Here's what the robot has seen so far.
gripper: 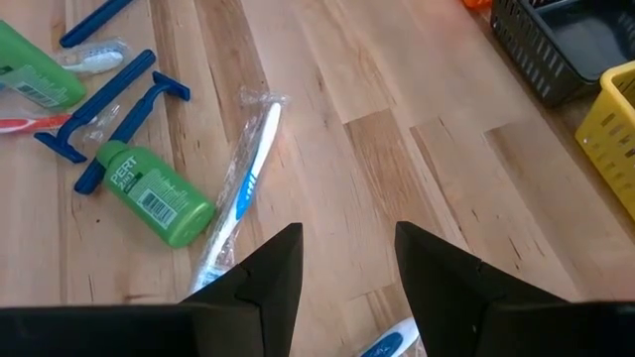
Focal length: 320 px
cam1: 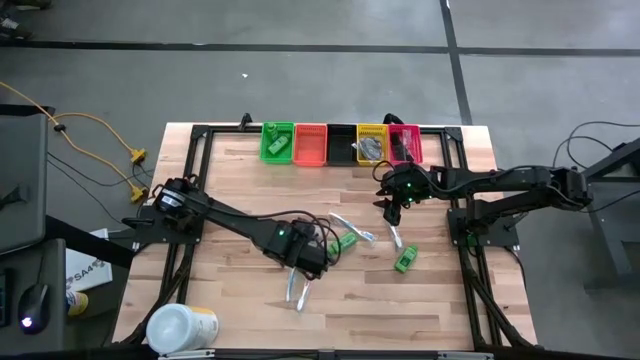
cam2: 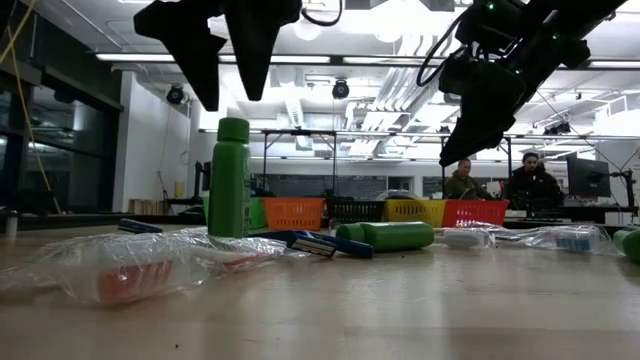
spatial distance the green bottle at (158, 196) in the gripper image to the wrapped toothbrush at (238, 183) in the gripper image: 2.1 inches.
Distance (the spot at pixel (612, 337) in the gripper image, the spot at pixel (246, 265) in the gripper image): 2.4 inches.
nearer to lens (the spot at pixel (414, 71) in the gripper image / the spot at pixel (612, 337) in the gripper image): The spot at pixel (612, 337) in the gripper image.
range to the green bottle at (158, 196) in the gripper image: 8.3 inches.
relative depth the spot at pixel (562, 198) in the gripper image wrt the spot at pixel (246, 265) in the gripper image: 5.2 inches.
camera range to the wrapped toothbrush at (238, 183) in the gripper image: 8.9 inches.
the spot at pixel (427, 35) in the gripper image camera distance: 10.4 inches.
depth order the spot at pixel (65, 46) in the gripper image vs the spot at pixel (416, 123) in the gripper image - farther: The spot at pixel (65, 46) in the gripper image.
